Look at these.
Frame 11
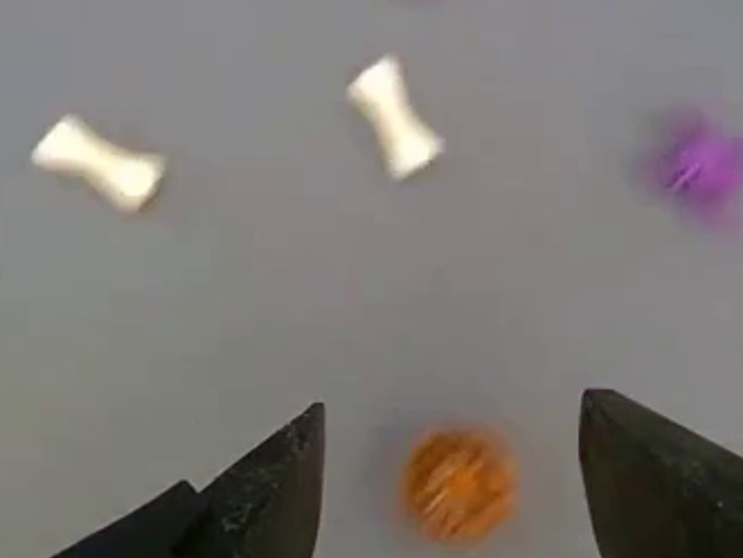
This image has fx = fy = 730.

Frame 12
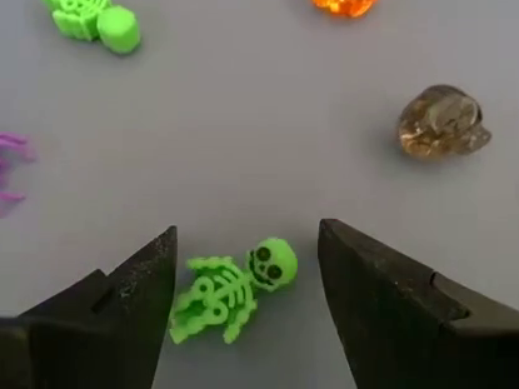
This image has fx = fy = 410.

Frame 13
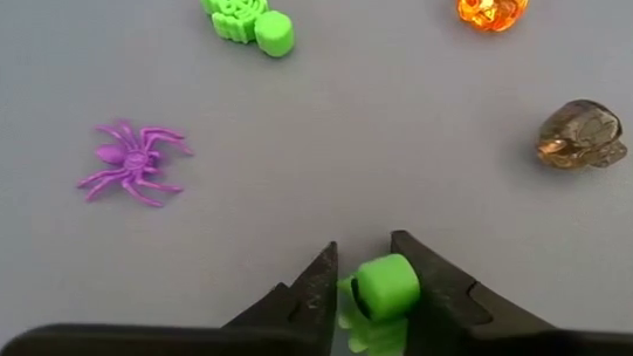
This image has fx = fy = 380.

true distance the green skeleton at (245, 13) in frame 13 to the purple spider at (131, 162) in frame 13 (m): 0.052
